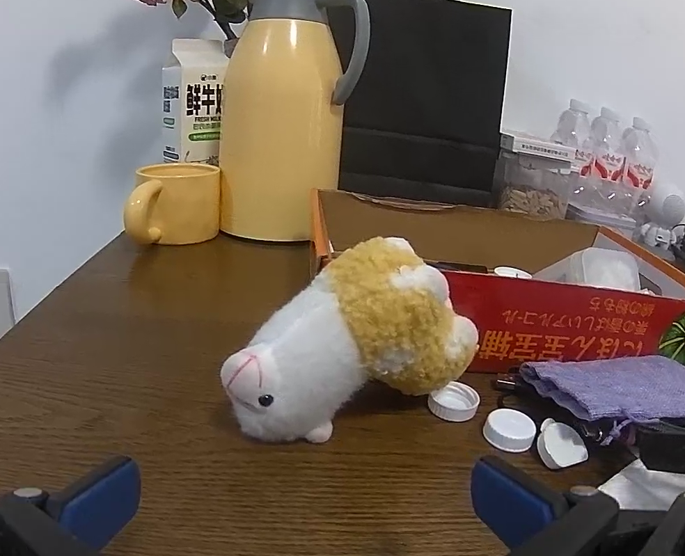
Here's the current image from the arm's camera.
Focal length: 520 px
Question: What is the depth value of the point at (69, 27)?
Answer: The depth is 70.4cm.

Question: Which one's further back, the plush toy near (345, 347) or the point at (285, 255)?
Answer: The point at (285, 255) is deeper.

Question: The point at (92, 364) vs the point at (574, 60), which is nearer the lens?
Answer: The point at (92, 364) sits closer.

